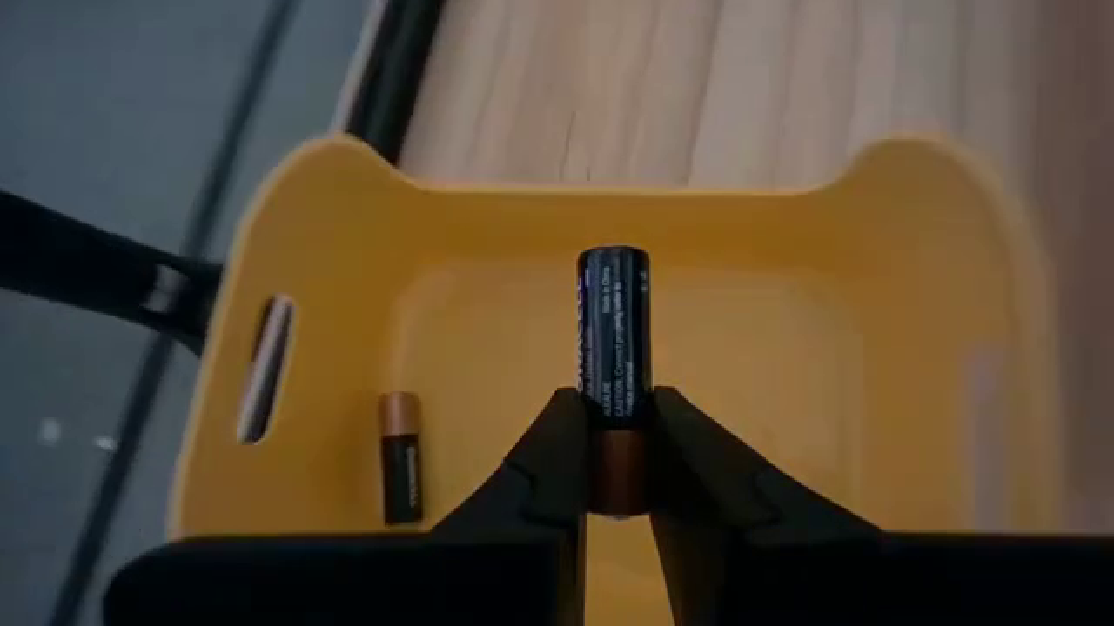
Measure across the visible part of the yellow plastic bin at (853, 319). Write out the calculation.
Actual span: about 25.6 cm
Edge pixels: (211, 337), (1050, 330)
Apparent span = sqrt((1050 - 211)^2 + (337 - 330)^2) = 839 px
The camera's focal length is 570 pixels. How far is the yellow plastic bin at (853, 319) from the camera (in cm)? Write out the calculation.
Depth = focal length * actual span / apparent span = 570 * 25.6 / 839 = 17.4 cm
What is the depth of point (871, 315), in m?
0.19
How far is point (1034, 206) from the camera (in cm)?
18.8
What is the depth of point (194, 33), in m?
1.45
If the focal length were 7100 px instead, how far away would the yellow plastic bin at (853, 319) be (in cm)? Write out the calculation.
Depth = focal length * actual span / apparent span = 7100 * 25.6 / 839 = 216.6 cm
